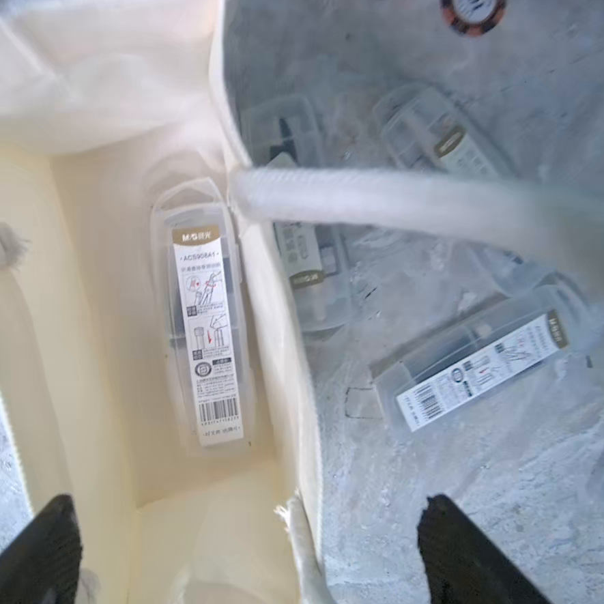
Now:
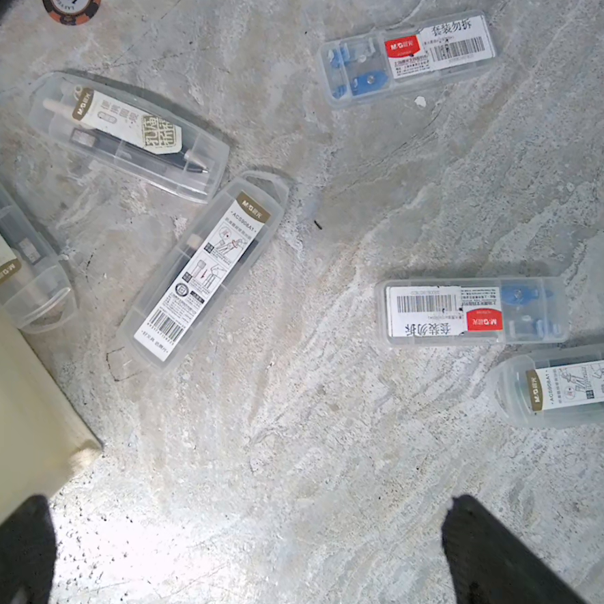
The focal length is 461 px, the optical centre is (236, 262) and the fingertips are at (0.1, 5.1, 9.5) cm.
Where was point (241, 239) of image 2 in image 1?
[531, 353]
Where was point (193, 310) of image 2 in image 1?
[458, 399]
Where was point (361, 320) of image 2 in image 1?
[580, 466]
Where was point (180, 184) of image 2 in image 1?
[490, 262]
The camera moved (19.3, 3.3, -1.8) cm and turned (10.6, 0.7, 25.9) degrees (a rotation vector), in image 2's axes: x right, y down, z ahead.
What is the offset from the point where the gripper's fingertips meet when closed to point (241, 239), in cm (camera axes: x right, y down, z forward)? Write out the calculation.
In image 1: (531, 353)
Lens distortion: small
Corrected for the turn = (531, 353) rotated by (-10.6, -0.7, -25.9) degrees = (560, 298)
Shift in x = 560 - 241 = 319 px
Pixels from centre = 560 - 236 = 324 px
Depth = (focal length * move right - pixels from centre * move ahead) / shift = (461 * 19.3 - 324 * (-1.8)) / 319 = (8897.3 - (-583.2)) / 319 = 9480.5 / 319 = 29.7 cm
Right of the camera = (x - centre x) * depth / focal length = (241 - 236) * 29.7 / 461 = 0.3 cm
Down from the camera = (y - centre y) * depth / focal length = (239 - 262) * 29.7 / 461 = -1.5 cm
From the fingertips = (right, down, depth) - fingertips = (0.3, -1.5, 29.7) - (0.1, 5.1, 9.5) = (0.2, -6.6, 20.2) cm
Would the fingertips close on that exact spot? no
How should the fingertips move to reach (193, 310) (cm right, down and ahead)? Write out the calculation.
In image 1: (458, 399)
Lens distortion: small
Corrected for the turn = (458, 399) rotated by (-10.6, -0.7, -25.9) degrees = (521, 375)
Shift in x = 521 - 193 = 328 px
Pixels from centre = 521 - 236 = 285 px
Depth = (focal length * move right - pixels from centre * move ahead) / shift = (461 * 19.3 - 285 * (-1.8)) / 328 = (8897.3 - (-513)) / 328 = 9410.3 / 328 = 28.7 cm
Right of the camera: about -2.7 cm
Down from the camera: about 2.8 cm
From the fingertips = (right, down, depth) - fingertips = (-2.7, 2.8, 28.7) - (0.1, 5.1, 9.5) = (-2.8, -2.3, 19.2) cm
Would the fingertips close on that exact spot? no
